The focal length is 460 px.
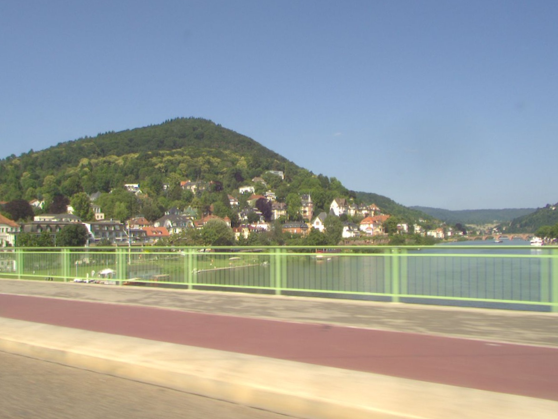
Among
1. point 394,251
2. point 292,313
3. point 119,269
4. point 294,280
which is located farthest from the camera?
point 119,269

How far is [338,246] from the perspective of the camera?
9437 mm

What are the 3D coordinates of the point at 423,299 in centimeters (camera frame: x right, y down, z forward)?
(260, 158, 859)

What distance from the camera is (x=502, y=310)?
8211 mm

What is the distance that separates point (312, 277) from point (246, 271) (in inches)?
65.0

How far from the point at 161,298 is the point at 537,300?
23.1ft

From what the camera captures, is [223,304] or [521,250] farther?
[223,304]

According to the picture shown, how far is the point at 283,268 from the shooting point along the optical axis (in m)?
9.90

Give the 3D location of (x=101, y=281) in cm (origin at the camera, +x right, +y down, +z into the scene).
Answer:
(-512, 199, 1269)

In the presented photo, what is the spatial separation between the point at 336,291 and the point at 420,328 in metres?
2.78

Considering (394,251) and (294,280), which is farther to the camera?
(294,280)

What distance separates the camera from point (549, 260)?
7.88m

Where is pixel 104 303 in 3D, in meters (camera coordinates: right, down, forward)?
(-3.68, 1.89, 9.25)

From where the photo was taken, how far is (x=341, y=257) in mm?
9447

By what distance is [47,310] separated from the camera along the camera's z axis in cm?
842

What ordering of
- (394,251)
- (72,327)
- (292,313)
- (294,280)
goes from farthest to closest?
(294,280), (394,251), (292,313), (72,327)

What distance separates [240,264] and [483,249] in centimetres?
489

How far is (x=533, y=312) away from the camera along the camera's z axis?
7982 millimetres

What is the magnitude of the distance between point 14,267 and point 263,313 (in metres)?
11.3

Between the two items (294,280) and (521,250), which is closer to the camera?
(521,250)

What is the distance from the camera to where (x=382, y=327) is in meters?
6.78

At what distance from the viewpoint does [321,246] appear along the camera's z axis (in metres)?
9.65

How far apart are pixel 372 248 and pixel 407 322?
218cm
